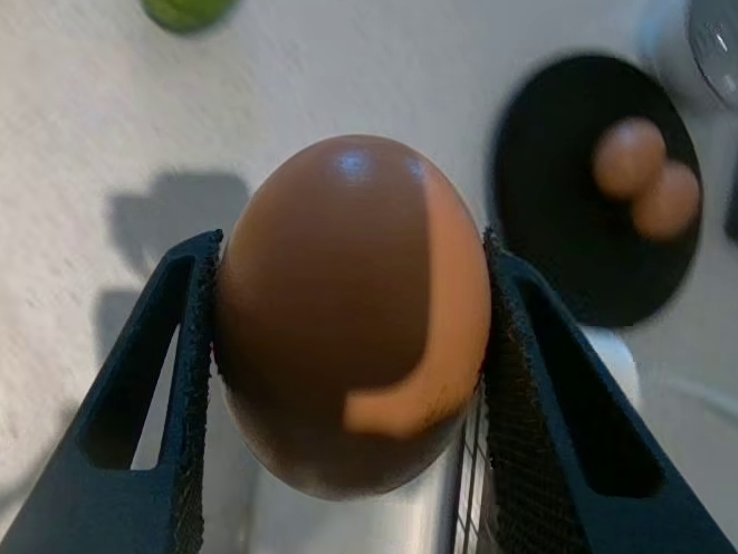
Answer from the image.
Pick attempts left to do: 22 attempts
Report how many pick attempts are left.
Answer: 22 attempts
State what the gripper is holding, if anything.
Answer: A brown egg
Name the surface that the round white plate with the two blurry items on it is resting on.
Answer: The round plate-like object with two items on it is black, not white, and it rests on a pale surface.
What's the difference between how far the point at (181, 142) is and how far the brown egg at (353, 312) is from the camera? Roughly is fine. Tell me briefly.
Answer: Around 31 centimetres, I think.
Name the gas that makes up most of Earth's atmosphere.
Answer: Nitrogen
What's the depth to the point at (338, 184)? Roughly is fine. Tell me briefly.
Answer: I'd estimate 10 centimetres.
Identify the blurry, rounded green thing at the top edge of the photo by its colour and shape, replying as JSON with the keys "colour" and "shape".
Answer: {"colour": "green", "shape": "rounded"}
